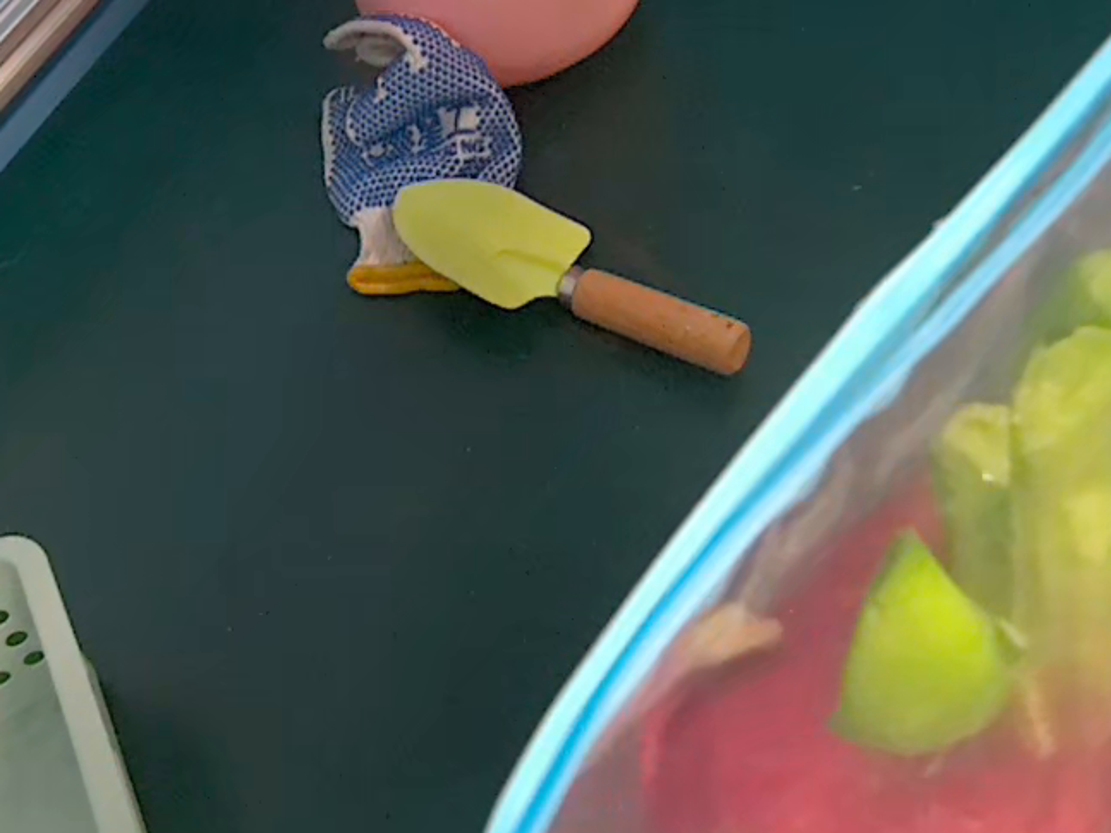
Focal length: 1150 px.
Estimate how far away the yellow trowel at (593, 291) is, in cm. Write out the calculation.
Actual size ≈ 17.5 cm
Edges: (398, 196), (742, 364)
Size in pixels = √((742 − 398)² + (364 − 196)²) = 383 px
Depth = focal length × actual size / size in pixels = 1150 × 17.5 / 383 = 52.5 cm
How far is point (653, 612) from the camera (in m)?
0.074
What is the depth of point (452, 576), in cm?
45.8
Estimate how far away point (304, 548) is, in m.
0.477
